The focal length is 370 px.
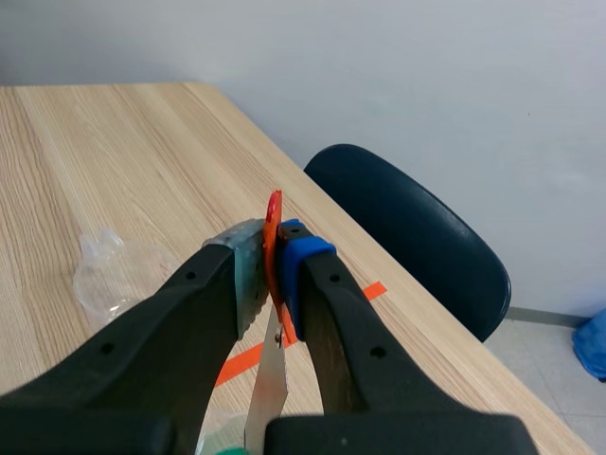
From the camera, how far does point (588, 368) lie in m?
1.54

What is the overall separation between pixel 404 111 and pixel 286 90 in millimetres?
312

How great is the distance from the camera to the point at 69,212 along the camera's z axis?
19.67 inches

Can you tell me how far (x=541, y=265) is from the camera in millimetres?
1408

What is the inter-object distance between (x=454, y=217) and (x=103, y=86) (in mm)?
735

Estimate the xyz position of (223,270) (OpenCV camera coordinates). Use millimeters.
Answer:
(-21, 11, 93)

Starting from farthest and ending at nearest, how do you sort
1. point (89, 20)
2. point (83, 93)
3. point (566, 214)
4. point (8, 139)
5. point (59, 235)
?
point (566, 214)
point (89, 20)
point (83, 93)
point (8, 139)
point (59, 235)

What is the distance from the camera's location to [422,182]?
112.2cm

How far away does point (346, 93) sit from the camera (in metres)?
0.93

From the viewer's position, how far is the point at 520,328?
162.0 cm

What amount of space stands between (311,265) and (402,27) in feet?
2.91

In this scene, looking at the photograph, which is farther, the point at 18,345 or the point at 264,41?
the point at 264,41

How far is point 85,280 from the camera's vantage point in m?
0.35

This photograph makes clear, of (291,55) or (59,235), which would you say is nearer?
(59,235)

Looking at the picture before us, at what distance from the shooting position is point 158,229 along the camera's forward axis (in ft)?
1.71

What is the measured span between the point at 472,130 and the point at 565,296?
1.00m

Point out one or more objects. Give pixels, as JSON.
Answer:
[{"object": "orange clip", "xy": [275, 222]}]

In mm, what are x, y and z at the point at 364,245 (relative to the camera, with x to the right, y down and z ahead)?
(91, 35, 617)
